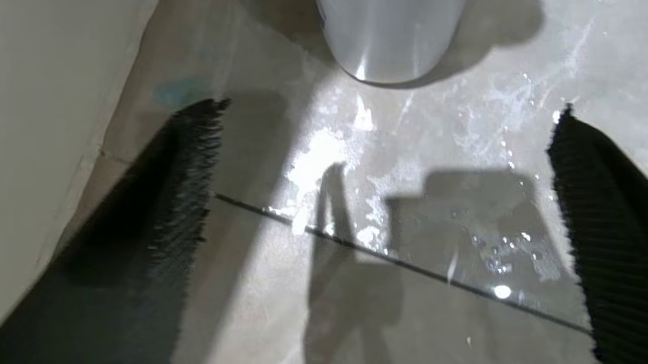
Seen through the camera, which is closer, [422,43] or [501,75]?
[422,43]

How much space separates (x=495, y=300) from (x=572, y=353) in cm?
4.1

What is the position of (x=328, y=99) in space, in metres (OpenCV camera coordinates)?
(0.002, -0.042, 0.291)

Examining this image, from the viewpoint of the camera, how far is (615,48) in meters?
0.287

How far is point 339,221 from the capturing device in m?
0.278

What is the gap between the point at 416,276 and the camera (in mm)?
274

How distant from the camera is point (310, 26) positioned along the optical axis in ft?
0.978

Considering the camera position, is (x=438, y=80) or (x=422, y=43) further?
(x=438, y=80)

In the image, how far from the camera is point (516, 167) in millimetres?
281

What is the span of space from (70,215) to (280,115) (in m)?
0.110

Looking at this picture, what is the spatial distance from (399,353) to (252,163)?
0.112 m

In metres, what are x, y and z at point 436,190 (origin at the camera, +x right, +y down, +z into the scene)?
(0.054, 0.004, 0.281)

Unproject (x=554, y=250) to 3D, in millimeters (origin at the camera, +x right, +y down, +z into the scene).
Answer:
(107, 32, 273)

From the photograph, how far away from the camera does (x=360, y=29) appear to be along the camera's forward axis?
217 mm

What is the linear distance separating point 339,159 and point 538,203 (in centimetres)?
9.8

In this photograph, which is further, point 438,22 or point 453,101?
point 453,101

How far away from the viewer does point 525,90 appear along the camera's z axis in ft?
0.942

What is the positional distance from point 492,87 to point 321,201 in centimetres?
10.2

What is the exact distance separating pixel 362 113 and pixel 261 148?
53mm

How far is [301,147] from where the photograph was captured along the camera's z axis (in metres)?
0.286

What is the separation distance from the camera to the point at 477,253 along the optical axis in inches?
10.80
